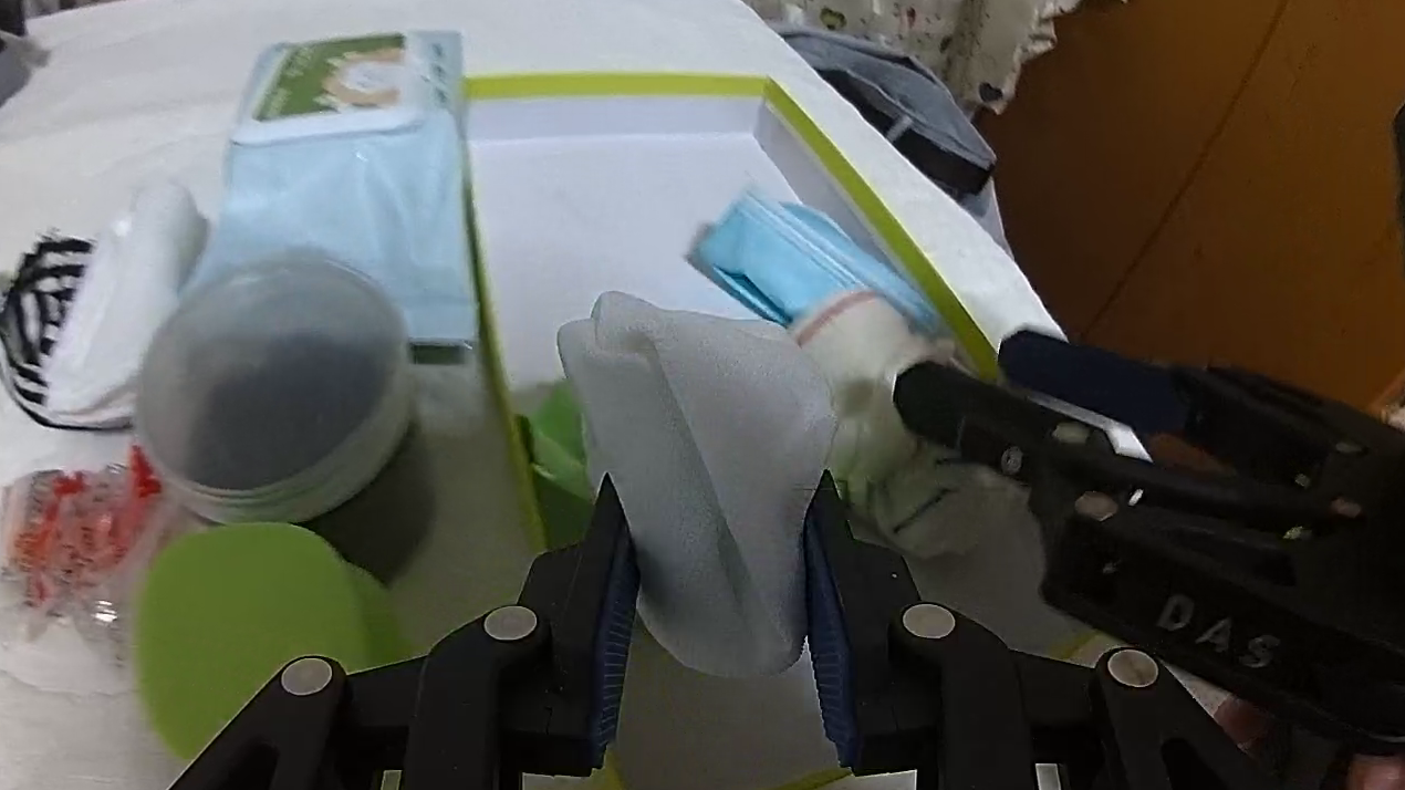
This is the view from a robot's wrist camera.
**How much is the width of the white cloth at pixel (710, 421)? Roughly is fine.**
about 0.03 m

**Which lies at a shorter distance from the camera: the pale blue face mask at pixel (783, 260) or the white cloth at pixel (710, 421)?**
the white cloth

